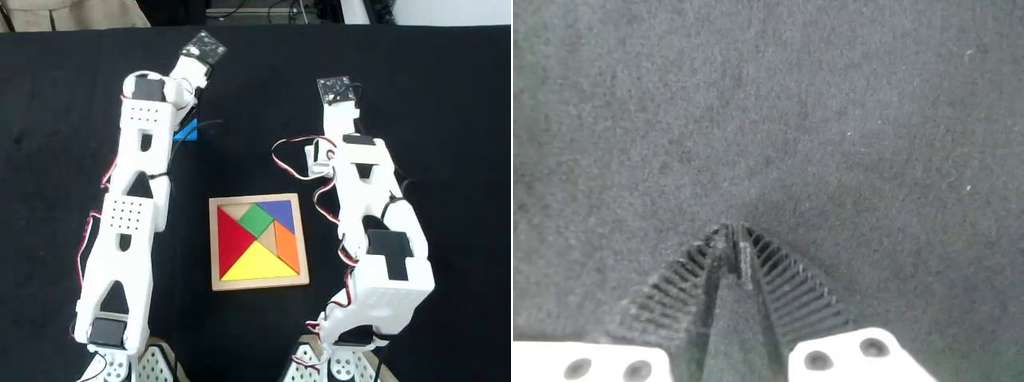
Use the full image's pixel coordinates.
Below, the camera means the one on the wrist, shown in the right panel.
straight-line distance point (x=576, y=162) to the worktop near (x=848, y=111): 9.7 cm.
point (x=768, y=227) → point (x=609, y=198) length: 5.8 cm.
point-to-point distance point (x=855, y=241)–point (x=884, y=345): 5.8 cm.
Distance (point (x=589, y=157), point (x=953, y=302)): 14.3 cm.
point (x=884, y=345)/point (x=589, y=157) farther from lens: Point (x=589, y=157).
